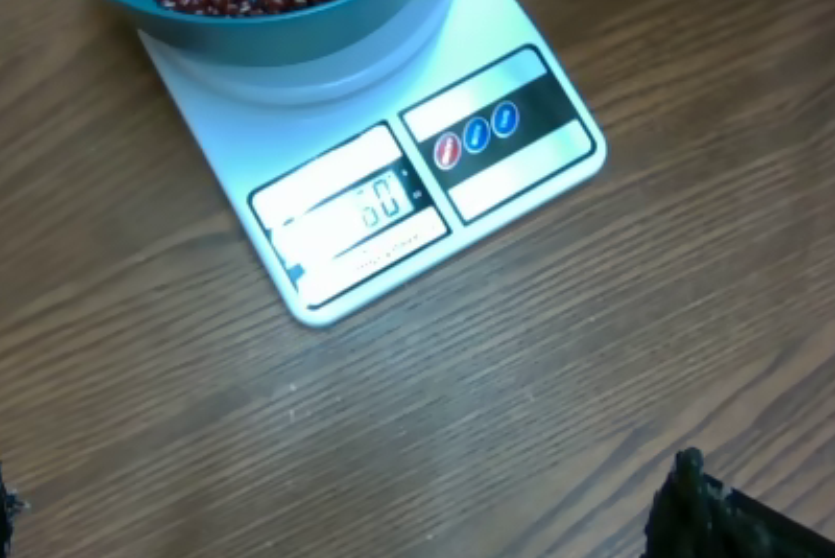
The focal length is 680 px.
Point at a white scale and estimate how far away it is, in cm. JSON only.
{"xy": [385, 149], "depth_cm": 28.5}
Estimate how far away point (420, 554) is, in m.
0.27
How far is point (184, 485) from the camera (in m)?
0.28
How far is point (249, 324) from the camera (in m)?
0.29
